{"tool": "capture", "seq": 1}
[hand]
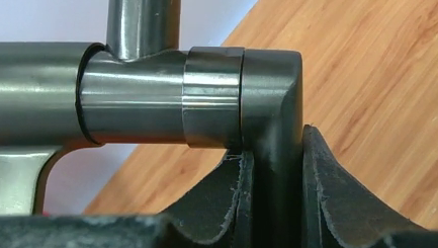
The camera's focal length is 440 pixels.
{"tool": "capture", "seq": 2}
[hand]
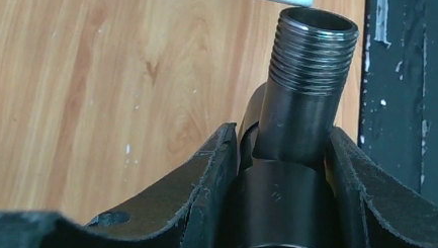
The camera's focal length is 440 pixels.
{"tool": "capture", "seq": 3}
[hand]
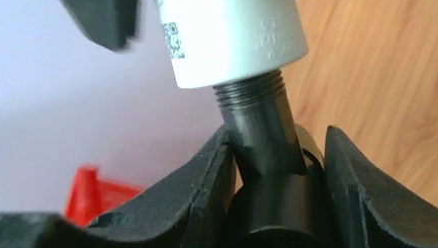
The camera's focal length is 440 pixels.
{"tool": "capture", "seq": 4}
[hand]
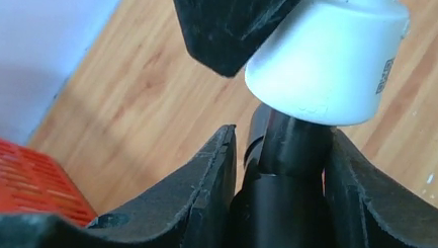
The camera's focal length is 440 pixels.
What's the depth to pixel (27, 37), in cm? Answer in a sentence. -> Along the camera's viewing axis, pixel (27, 37) is 63.3cm out.
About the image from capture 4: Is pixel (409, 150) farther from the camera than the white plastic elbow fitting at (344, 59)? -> Yep
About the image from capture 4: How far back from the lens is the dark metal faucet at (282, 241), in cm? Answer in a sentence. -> Along the camera's viewing axis, the dark metal faucet at (282, 241) is 9.9cm out.
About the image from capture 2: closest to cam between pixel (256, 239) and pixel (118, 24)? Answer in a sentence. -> Of the two, pixel (256, 239) and pixel (118, 24), the one nearest the camera is pixel (256, 239).
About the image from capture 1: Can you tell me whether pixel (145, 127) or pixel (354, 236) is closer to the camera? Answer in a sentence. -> Of pixel (145, 127) and pixel (354, 236), the one in front from the camera's view is pixel (354, 236).
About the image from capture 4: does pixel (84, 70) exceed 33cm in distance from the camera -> Yep
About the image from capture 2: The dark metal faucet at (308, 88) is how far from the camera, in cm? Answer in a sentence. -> Judging by eye, the dark metal faucet at (308, 88) is 10.4cm from the camera.
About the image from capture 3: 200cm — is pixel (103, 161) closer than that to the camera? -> Yep
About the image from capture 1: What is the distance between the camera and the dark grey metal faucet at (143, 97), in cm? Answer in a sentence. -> The dark grey metal faucet at (143, 97) appears at a camera distance of 11.1cm.
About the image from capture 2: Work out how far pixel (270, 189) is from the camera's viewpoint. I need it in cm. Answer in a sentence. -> From where the picture was taken, pixel (270, 189) is about 10.1cm away.
